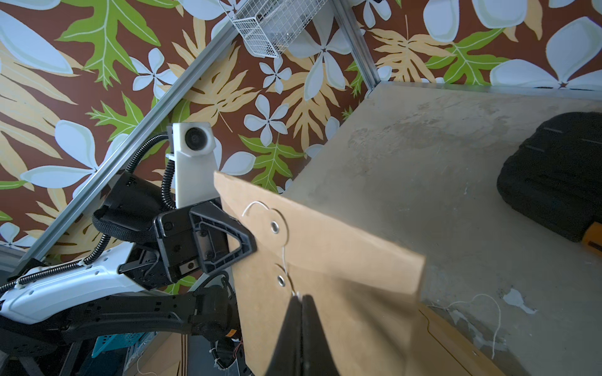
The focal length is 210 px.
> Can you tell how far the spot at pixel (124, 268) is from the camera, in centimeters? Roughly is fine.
Approximately 28cm
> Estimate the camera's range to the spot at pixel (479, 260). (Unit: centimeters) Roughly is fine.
Approximately 33cm
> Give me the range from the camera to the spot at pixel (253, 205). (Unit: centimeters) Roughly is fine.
Approximately 15cm
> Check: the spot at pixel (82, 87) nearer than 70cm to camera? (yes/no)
Yes
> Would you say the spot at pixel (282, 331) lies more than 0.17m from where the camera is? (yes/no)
No
